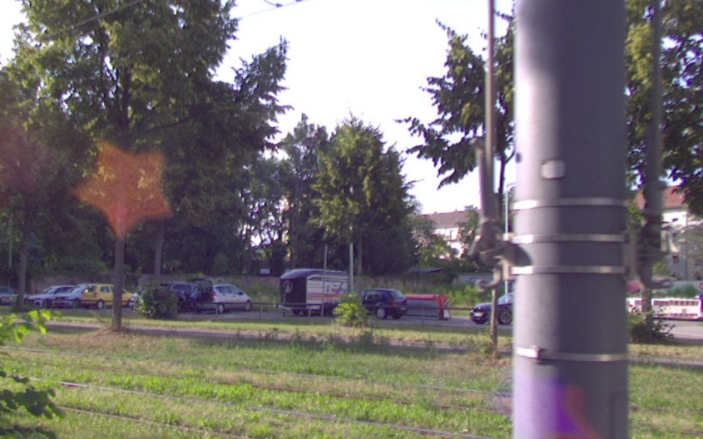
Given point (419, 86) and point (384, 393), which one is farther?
point (419, 86)

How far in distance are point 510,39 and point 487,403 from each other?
759 centimetres

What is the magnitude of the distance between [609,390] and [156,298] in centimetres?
2528

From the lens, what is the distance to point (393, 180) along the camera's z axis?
91.3 ft

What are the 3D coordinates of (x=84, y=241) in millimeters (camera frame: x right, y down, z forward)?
(-25425, 1983, 76282)

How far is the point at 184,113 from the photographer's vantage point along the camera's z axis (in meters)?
21.4

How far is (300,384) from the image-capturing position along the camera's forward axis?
461 inches

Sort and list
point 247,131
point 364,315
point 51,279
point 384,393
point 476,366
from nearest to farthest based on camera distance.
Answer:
point 384,393
point 476,366
point 247,131
point 364,315
point 51,279

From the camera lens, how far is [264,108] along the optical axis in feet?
63.4

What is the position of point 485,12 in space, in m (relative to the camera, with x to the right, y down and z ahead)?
(0.42, -0.64, 2.79)

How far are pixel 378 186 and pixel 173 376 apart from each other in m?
16.6

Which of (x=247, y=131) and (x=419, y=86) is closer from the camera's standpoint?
(x=419, y=86)

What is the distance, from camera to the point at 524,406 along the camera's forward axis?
379 inches

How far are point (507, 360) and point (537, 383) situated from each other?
6.88 feet

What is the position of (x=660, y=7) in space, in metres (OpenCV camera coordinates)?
(0.85, -0.58, 2.52)

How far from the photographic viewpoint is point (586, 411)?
9.61 m

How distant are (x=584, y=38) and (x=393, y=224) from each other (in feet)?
84.2

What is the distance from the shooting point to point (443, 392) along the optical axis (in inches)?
435

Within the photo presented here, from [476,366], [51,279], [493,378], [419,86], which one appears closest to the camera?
[493,378]

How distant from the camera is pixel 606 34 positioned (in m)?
2.53

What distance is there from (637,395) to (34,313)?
8.10 metres

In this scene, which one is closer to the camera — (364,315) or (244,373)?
(244,373)

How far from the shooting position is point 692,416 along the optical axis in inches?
369
